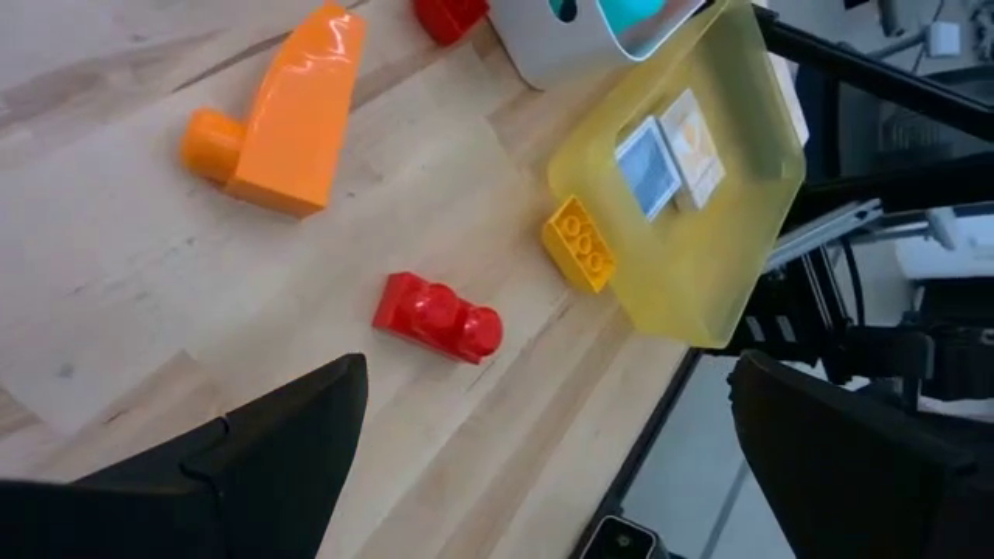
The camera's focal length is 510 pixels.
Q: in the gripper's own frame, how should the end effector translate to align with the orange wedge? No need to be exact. left 10 cm; up 5 cm
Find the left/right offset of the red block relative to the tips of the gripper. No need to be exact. left 4 cm
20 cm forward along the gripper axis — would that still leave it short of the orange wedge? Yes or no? no
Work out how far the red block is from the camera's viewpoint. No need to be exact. ~25 cm
